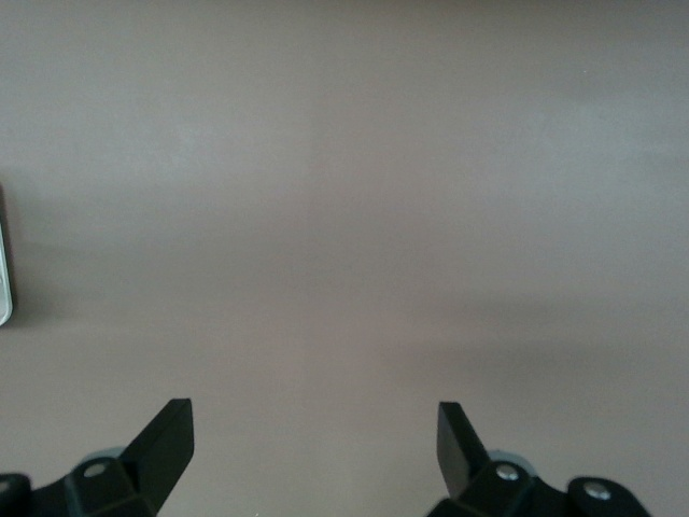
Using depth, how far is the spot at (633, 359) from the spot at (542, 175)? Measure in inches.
Approx. 12.0 inches
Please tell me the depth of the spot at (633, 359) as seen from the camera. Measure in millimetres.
Approx. 601 millimetres
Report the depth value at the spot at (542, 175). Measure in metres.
Approx. 0.561 metres
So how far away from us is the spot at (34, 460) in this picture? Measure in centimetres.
Approx. 61.4 centimetres
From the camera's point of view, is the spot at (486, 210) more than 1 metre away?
No
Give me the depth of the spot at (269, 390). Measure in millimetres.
Approx. 602 millimetres
